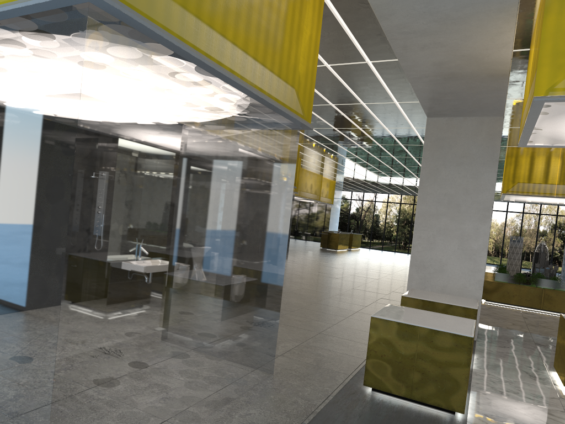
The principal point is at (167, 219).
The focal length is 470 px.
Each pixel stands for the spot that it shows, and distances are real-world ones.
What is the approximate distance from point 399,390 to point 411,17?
5.21 meters

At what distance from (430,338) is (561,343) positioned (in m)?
4.24

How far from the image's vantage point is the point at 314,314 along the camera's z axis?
40.6ft

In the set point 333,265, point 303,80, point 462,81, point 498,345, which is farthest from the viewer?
point 333,265

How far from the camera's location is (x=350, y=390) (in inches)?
277

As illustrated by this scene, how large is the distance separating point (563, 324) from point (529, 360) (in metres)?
1.53

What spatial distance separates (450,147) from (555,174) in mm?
8349

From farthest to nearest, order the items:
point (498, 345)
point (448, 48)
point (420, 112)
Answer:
point (420, 112) → point (498, 345) → point (448, 48)

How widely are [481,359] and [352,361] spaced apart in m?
3.23

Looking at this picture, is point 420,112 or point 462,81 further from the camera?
point 420,112

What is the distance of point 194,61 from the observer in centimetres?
447

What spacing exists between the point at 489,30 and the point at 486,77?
2330 millimetres

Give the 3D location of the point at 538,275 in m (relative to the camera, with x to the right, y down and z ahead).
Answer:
(13.91, 2.13, 17.70)

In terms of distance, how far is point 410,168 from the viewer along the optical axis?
86.5 feet

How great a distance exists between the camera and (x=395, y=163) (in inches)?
983

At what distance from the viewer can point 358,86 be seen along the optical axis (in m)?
11.8

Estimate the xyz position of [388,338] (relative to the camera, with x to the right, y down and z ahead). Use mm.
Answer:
(3196, 1734, 6835)

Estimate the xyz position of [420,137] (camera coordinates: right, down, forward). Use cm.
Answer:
(950, -306, 1773)

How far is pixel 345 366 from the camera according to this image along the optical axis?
8180 mm

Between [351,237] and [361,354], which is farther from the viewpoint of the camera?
[351,237]

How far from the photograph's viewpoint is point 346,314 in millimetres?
12737

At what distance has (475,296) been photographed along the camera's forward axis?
11.3m

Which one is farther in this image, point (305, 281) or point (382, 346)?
point (305, 281)
